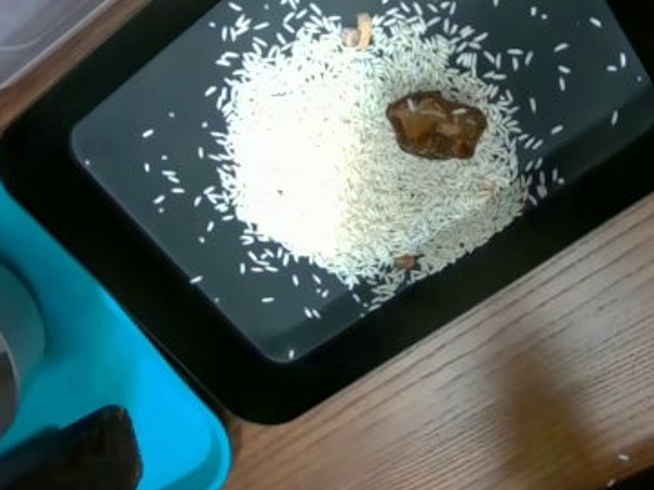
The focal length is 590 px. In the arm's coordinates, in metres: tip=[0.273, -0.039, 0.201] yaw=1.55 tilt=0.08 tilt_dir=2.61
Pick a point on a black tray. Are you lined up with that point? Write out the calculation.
Black tray: at (64, 155)
Spot straight below the gripper: (404, 152)
Error right in the image ≈ -0.166 m
Error up in the image ≈ -0.004 m
Image right, in the arm's axes = (cos(yaw), sin(yaw)) = (cos(1.55), sin(1.55)) = (0.021, 1.000)
Image up, in the arm's axes = (-sin(yaw), cos(yaw)) = (-1.000, 0.021)
Move = error right · image right + error up · image up = -0.166 · (0.021, 1.000) + (-0.004) · (-1.000, 0.021) = (0.001, -0.166) m
New position = tip + move = (0.273, -0.039) + (0.001, -0.166) = (0.274, -0.205) m
Length of the move = √(0.001² + (-0.166)²) = 0.166 m
Lined up (within 0.02 m)? 0.166 ≥ 0.02, so no
